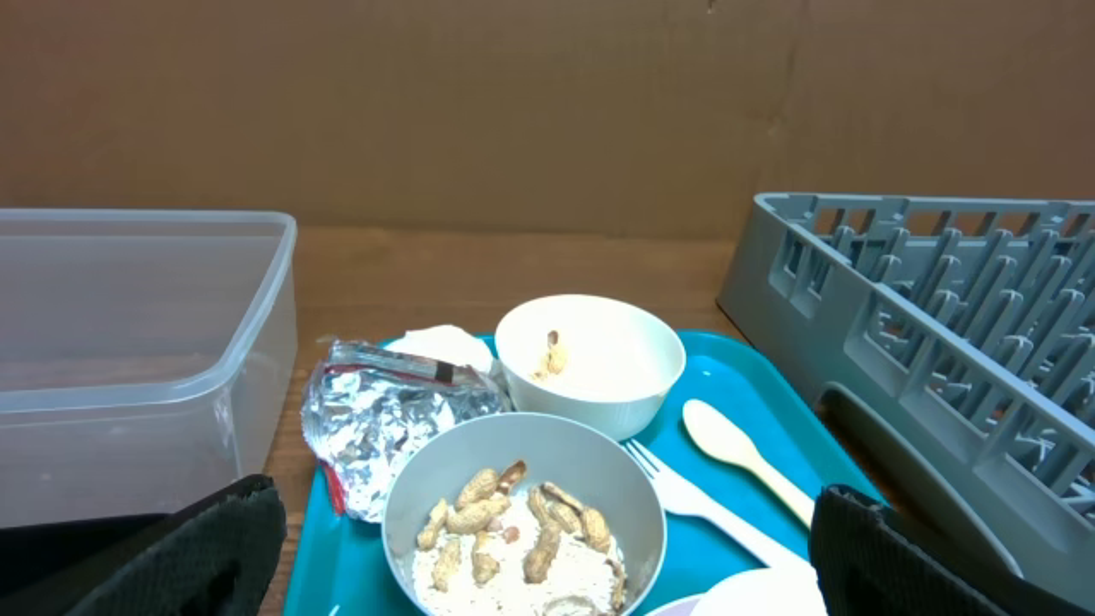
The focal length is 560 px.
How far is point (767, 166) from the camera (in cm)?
61.7
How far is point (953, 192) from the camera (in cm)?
65.9
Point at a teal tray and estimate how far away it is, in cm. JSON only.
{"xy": [344, 580], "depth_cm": 25.0}
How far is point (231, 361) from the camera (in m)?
0.229
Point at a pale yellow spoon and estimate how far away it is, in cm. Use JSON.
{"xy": [716, 435], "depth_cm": 34.0}
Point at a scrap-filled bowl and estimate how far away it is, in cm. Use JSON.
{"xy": [572, 459], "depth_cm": 28.5}
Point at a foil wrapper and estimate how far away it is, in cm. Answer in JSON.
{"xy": [385, 399], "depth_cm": 29.0}
